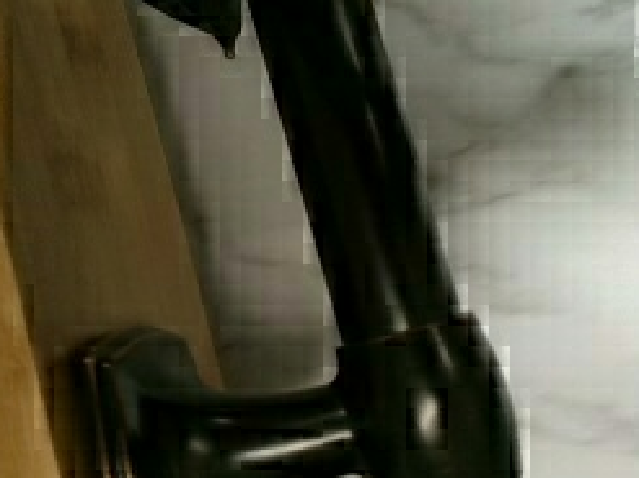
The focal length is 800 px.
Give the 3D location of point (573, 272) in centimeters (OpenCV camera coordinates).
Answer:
(6.8, 0.9, 22.0)

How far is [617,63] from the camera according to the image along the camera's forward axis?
0.721 feet

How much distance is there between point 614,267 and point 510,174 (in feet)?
0.120

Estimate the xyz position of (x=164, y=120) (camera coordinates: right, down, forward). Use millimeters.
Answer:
(-46, -36, 236)

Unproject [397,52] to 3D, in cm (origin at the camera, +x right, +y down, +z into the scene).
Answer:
(2.2, -5.3, 22.8)

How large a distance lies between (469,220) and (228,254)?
0.069m

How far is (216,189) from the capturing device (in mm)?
233

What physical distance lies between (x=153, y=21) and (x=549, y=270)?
0.444 ft

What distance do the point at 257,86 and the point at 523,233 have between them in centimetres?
8.7

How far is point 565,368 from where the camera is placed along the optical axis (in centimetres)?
21.9

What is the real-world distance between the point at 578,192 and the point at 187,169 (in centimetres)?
11.0

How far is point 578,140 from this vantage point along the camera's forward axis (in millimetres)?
220

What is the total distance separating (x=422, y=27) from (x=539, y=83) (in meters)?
0.036

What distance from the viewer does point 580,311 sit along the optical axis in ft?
0.718

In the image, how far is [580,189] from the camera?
8.66 inches

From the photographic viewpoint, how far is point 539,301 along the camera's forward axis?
22.0 cm

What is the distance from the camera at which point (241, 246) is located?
23.2 cm

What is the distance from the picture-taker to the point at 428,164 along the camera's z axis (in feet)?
0.740
